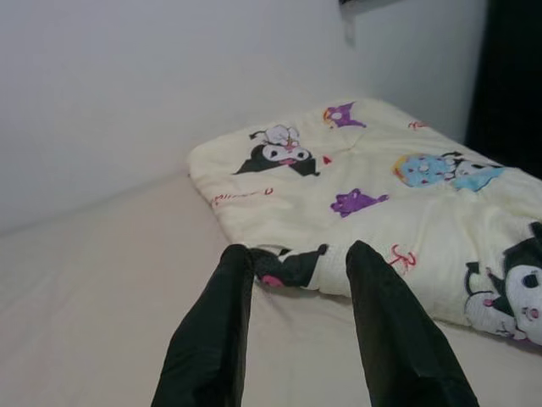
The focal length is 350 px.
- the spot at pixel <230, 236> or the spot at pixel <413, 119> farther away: the spot at pixel <413, 119>
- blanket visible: yes
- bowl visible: no
